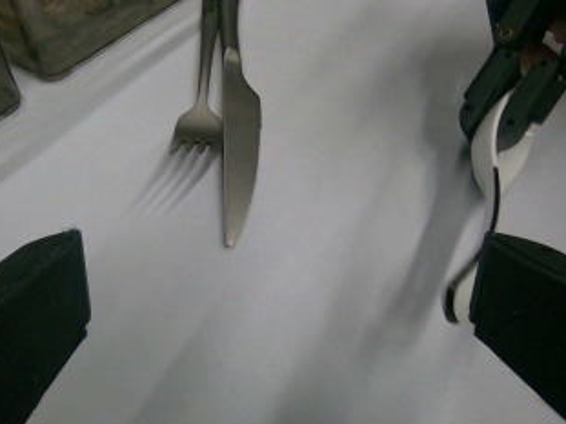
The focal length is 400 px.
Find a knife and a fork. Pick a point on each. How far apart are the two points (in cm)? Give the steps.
Knife: pixel (239, 95), depth ≈ 20.9 cm
Fork: pixel (199, 122), depth ≈ 19.5 cm
Difference in the image plane ≈ 2.7 cm
Depth difference = 20.9 - 19.5 = 1.4 cm
Distance = sqrt(difference in the image plane^2 + depth difference^2) = sqrt(2.7^2 + 1.4^2) = 3.0 cm
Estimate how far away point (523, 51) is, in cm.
17.6
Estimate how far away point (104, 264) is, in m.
0.148
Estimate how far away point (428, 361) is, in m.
0.136
